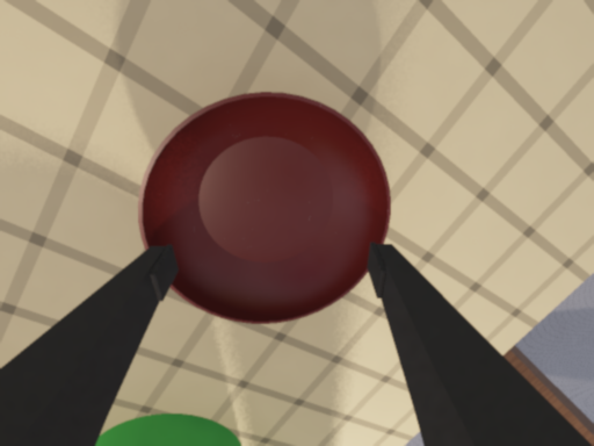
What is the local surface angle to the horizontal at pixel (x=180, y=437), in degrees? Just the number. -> 90
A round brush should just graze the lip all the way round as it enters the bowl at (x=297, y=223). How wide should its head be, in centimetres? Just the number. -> 12
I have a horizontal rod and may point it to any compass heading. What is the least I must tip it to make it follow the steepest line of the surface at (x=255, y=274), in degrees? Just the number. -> 40
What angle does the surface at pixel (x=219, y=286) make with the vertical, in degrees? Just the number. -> 37
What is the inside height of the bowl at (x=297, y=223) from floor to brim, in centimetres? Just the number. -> 3
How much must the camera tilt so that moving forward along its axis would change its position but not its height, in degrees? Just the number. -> 64
